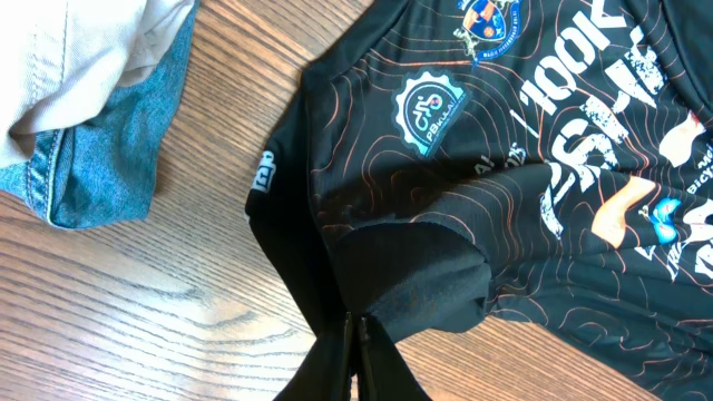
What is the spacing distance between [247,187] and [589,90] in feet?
0.81

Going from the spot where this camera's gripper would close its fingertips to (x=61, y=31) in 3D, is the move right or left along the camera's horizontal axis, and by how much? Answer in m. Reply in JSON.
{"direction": "left", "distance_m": 0.091}

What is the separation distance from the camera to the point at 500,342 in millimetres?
286

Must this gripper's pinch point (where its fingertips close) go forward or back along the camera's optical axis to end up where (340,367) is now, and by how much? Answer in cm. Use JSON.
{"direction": "back", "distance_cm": 3.0}

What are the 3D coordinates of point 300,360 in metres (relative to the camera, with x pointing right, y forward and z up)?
(-0.040, 0.252, -0.111)

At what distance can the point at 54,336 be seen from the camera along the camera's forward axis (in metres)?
0.21

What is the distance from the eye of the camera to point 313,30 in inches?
8.33

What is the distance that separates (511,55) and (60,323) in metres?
0.33

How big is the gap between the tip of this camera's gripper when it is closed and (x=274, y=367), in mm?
182

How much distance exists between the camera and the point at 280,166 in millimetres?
218

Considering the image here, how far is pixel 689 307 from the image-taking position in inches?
12.23

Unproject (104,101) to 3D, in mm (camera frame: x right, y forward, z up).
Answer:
(-96, 135, 38)

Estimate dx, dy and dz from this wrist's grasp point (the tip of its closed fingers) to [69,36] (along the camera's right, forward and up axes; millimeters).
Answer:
(-90, 17, 86)

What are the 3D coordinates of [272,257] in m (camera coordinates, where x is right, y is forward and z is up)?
(-0.052, 0.222, -0.034)

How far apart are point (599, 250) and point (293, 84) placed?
0.850 feet

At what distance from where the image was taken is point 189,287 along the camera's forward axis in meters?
0.23

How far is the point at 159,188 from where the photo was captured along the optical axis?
0.21 meters

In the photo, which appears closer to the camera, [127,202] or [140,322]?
[127,202]

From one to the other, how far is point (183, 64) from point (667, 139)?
34.7cm

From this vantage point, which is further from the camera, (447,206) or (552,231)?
(552,231)

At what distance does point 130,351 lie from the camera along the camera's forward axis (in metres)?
0.23

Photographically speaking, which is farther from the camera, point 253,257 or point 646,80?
point 646,80

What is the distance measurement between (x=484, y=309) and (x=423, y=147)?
0.13 meters

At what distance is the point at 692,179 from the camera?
29.0 cm

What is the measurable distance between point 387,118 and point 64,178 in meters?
0.17

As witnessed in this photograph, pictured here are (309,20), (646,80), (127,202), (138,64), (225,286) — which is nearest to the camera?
(138,64)

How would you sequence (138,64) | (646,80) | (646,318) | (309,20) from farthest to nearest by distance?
(646,318) → (646,80) → (309,20) → (138,64)
